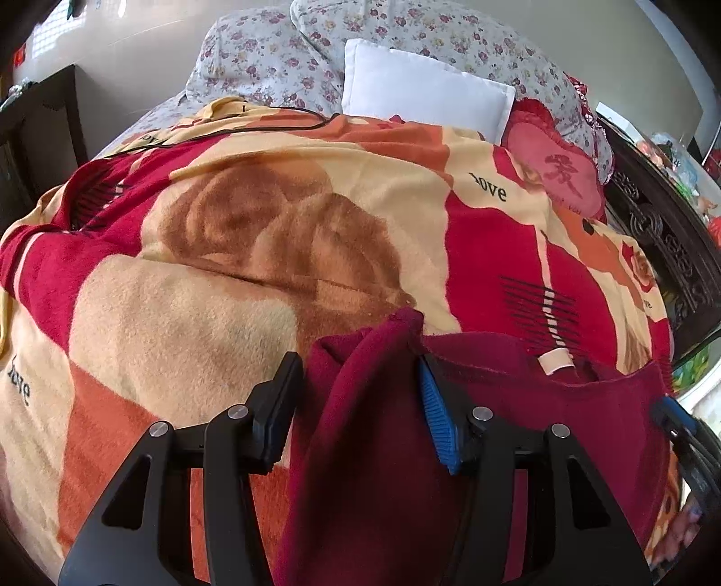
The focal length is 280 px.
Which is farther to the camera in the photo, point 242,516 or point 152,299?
point 152,299

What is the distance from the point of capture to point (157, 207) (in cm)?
16.4

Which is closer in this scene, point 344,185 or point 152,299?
point 152,299

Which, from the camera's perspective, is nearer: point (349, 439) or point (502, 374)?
point (349, 439)

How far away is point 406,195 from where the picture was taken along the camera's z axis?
23.0 cm

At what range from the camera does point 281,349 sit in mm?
126

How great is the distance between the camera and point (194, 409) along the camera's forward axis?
0.345 feet

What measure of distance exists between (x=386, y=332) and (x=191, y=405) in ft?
0.316

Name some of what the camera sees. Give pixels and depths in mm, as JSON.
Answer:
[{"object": "patterned blanket", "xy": [225, 253], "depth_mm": 168}, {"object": "maroon garment", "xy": [374, 451], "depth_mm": 97}]

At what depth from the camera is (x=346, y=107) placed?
0.472 metres

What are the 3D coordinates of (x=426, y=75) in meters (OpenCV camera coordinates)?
(0.145, -0.457, 0.429)

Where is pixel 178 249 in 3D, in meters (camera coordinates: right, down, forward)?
(-0.120, -0.031, 0.159)

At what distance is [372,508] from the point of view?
8.5 cm

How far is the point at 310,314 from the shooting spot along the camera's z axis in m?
0.143

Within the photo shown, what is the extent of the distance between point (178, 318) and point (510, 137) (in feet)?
2.442

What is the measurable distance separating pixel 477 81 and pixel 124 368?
0.747 m

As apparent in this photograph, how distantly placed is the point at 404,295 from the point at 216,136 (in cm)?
24.1

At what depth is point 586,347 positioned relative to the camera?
226 millimetres
